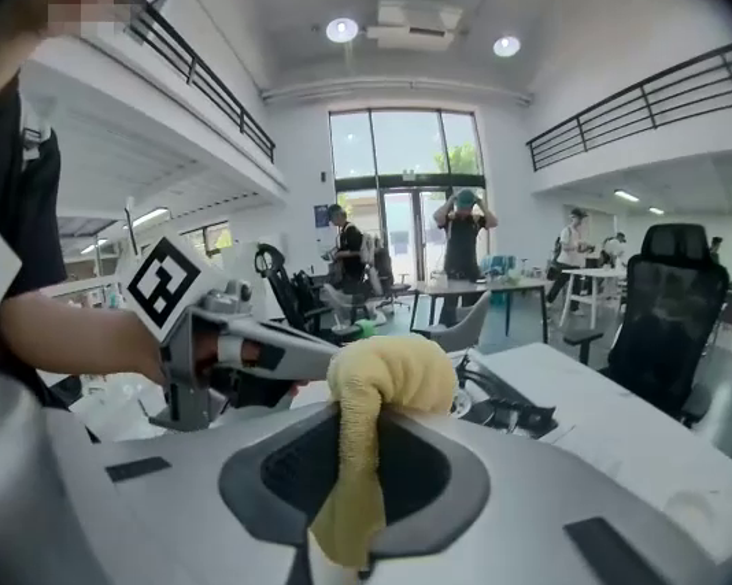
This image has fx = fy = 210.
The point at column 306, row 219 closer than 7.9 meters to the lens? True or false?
true
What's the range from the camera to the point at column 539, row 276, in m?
That's 3.94 meters.
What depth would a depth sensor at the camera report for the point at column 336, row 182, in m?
4.35 meters from the camera.
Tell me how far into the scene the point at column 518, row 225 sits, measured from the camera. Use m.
Estimated at 4.21 meters.
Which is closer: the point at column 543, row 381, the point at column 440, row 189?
The point at column 543, row 381 is closer.
